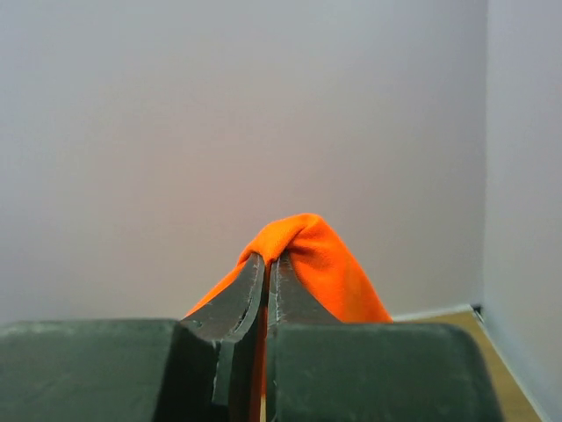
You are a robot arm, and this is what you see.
* **point column 424, row 364 camera distance:** 1.2 in
* **point column 324, row 72 camera distance:** 22.1 in
* **point column 226, row 61 camera distance:** 22.0 in
* **point column 167, row 142 camera distance:** 24.8 in
* **point column 269, row 127 camera distance:** 24.0 in
* **point column 22, row 367 camera distance:** 1.2 in
* **point column 385, row 48 camera distance:** 21.3 in
